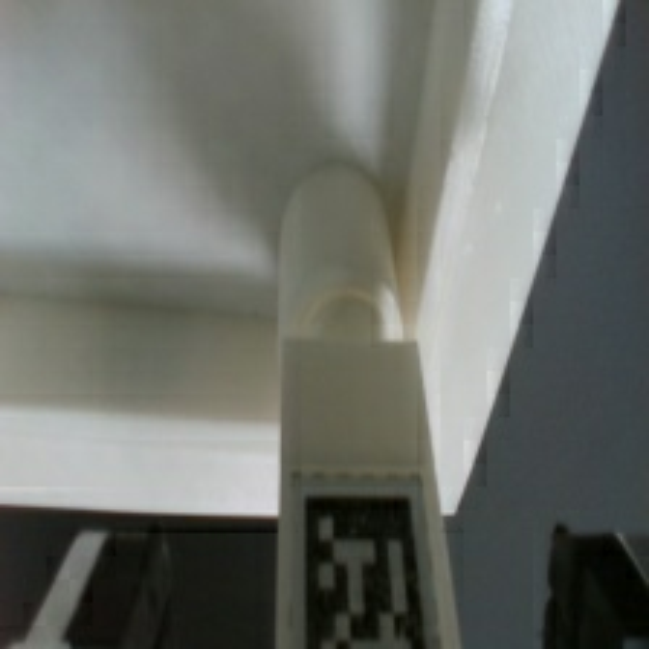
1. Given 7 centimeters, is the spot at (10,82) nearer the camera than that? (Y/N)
N
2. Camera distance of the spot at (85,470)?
13 centimeters
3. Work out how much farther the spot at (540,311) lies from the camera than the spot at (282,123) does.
4 centimeters
